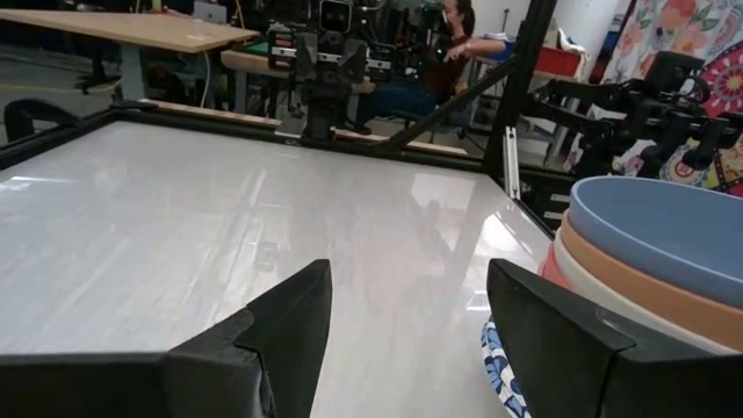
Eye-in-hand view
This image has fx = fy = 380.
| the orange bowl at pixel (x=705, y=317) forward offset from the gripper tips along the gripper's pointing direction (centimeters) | 5.8 |
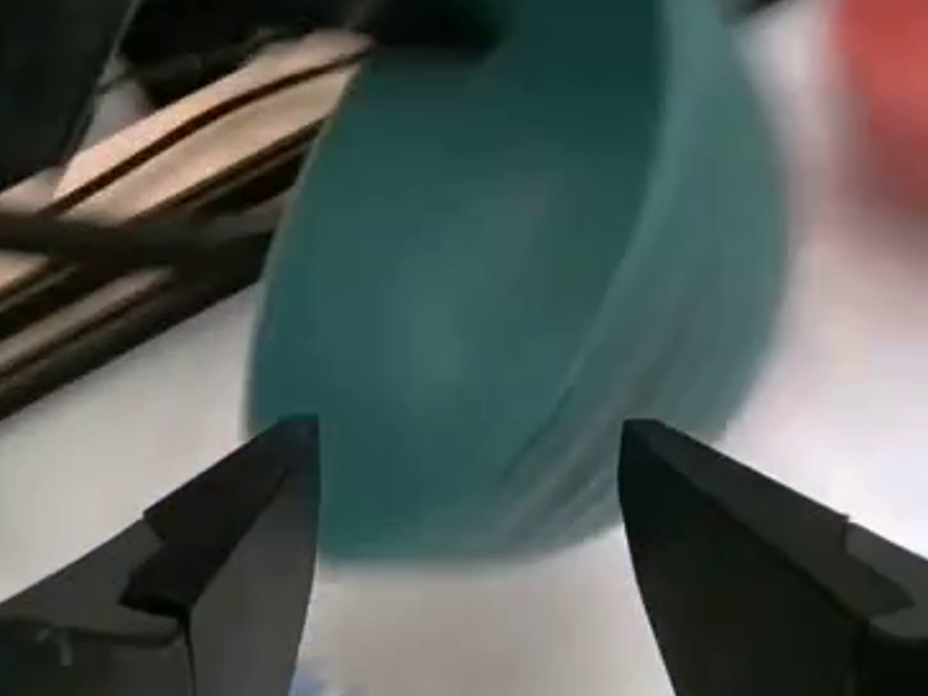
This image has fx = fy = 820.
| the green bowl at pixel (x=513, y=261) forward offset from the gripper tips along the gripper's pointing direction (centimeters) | 14.5 |
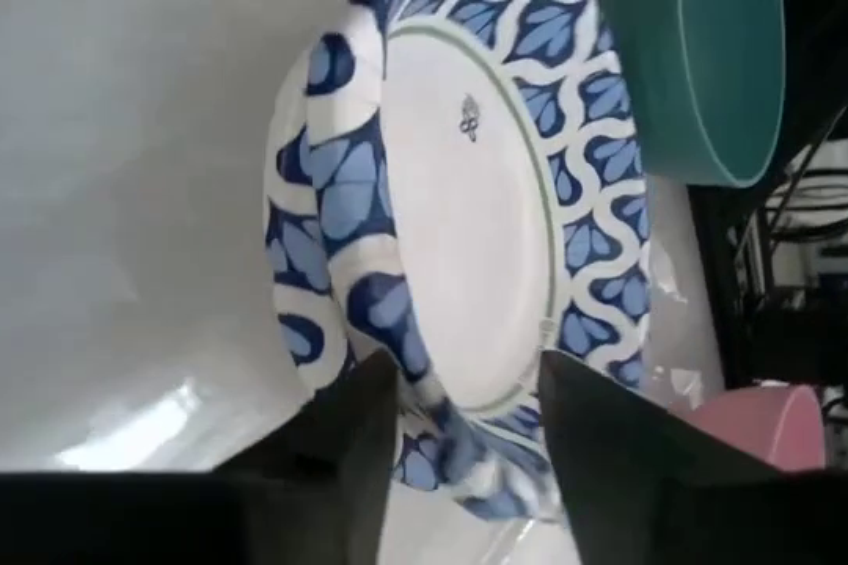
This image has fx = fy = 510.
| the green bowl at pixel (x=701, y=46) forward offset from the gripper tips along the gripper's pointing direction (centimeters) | 24.6 |
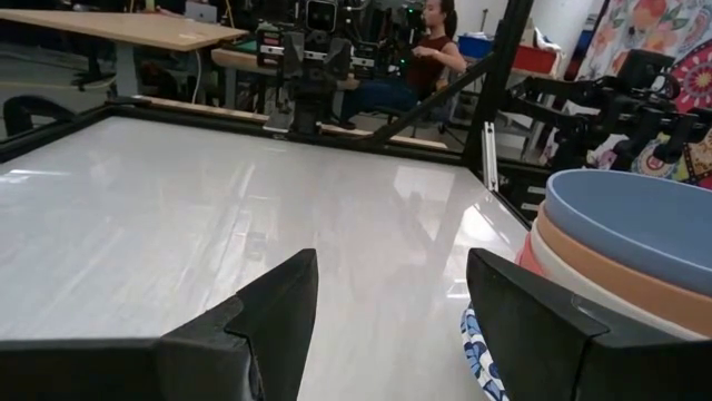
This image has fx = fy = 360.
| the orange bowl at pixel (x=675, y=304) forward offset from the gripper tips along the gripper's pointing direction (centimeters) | 5.4 |
